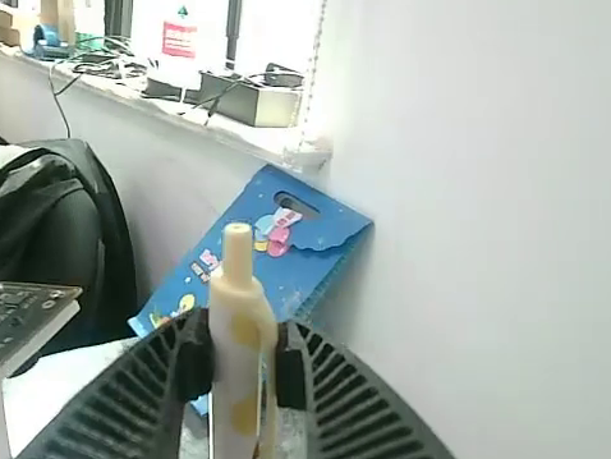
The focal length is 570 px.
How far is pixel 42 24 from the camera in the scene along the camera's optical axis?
5.025 feet

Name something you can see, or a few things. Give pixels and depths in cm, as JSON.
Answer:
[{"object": "cream spotted pen", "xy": [235, 265], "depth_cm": 11.9}]

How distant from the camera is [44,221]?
2.781 ft

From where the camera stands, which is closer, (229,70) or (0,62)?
(229,70)

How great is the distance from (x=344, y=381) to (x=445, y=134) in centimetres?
47.0

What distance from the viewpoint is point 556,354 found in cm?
48.2

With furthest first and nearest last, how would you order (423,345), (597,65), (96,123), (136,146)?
(96,123) → (136,146) → (423,345) → (597,65)

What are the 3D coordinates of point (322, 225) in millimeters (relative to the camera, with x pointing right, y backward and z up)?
(19, -629, 4)

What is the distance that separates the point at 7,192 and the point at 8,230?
0.058 meters

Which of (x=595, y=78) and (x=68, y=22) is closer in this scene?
(x=595, y=78)

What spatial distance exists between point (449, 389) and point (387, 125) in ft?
0.872

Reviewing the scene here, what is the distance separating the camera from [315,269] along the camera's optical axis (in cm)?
60.9

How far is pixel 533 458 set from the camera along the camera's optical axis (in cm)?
50.4

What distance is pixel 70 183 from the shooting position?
2.852ft

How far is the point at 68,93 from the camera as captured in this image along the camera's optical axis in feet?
3.887

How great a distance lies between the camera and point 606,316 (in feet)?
1.479

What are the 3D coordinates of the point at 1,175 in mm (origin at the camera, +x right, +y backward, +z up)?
(-465, -870, 82)

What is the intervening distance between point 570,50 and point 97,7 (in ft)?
4.433
